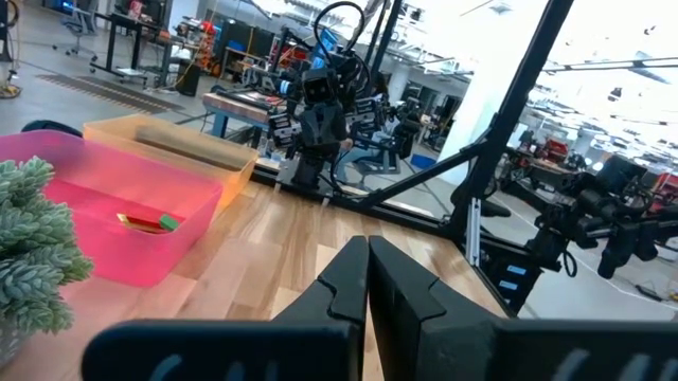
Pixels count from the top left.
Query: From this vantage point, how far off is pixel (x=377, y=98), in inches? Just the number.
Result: 23.3
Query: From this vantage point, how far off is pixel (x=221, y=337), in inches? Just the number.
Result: 1.4
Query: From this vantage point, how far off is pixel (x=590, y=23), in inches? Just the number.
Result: 163.0
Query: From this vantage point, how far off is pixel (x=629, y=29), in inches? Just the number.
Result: 155.7
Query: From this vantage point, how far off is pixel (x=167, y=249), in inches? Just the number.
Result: 13.5
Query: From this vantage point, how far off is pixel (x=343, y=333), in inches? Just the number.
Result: 1.4
